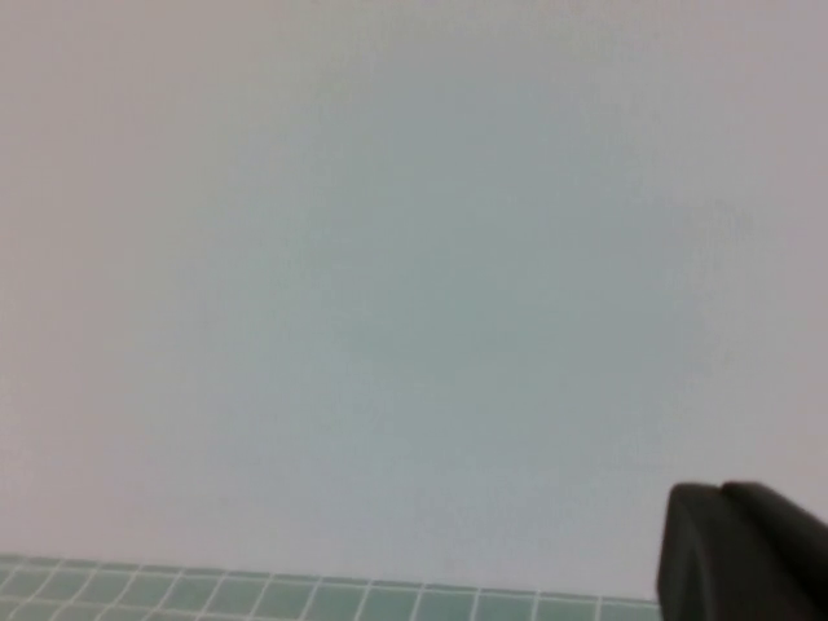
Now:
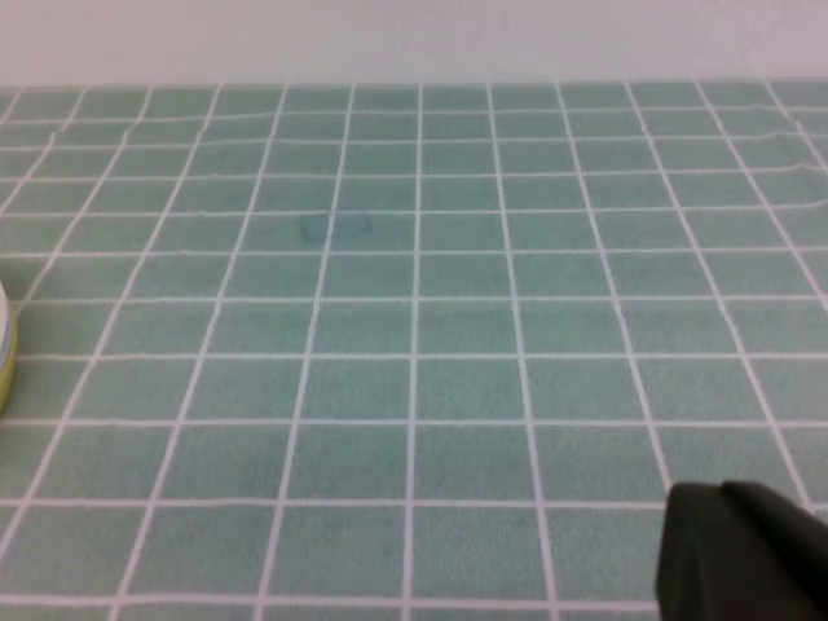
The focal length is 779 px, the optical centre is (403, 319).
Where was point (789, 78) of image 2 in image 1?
out of view
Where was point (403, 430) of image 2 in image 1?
out of view
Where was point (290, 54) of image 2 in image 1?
[623, 569]
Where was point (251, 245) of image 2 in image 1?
out of view
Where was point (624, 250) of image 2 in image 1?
out of view
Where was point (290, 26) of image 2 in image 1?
[625, 549]
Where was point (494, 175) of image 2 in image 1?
out of view
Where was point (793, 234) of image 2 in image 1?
out of view
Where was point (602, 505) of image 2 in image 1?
out of view
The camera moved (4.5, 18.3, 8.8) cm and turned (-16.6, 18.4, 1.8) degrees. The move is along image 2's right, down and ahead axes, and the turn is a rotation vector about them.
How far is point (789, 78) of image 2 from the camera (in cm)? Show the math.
Same point in image 1: out of view, so can't triangulate
Estimated depth ~ 54.2 cm
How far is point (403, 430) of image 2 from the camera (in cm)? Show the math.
Same point in image 1: out of view, so can't triangulate
Estimated depth ~ 32.1 cm
